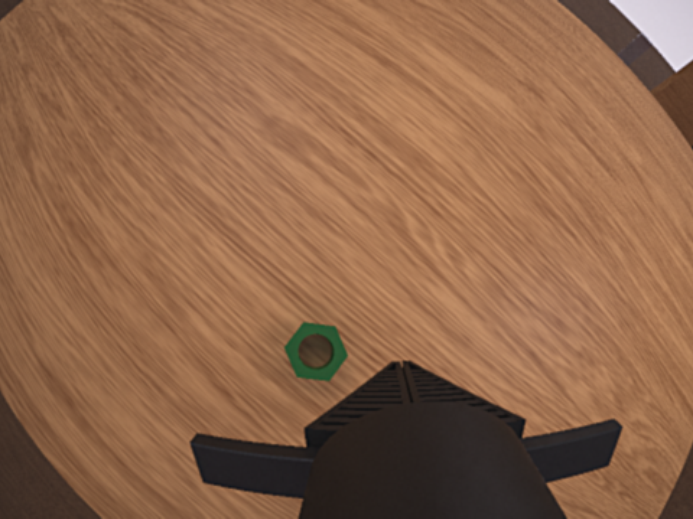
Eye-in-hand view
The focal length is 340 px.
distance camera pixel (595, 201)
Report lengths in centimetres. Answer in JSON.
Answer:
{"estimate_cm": 31.8}
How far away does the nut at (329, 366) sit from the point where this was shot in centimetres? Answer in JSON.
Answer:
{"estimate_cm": 22.3}
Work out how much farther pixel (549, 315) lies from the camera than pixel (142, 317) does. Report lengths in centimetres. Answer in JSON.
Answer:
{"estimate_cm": 4.7}
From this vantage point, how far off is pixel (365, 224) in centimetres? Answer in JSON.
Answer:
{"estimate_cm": 27.1}
